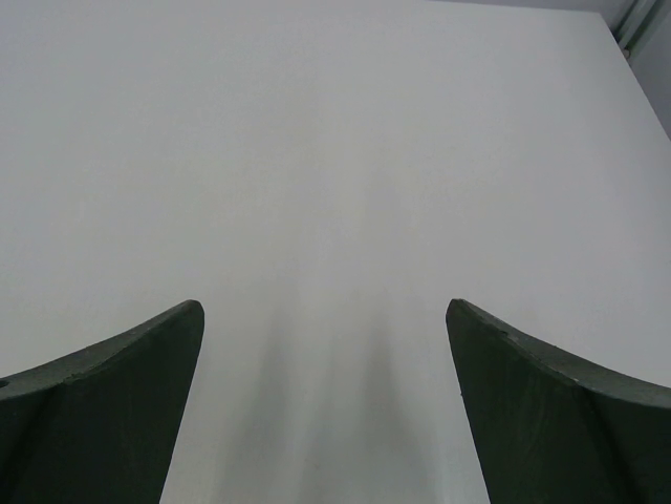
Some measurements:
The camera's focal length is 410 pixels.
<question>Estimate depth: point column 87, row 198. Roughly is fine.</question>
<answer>274 millimeters</answer>
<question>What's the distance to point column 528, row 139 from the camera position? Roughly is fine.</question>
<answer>323 millimeters</answer>
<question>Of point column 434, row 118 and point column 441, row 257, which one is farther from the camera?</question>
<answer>point column 434, row 118</answer>
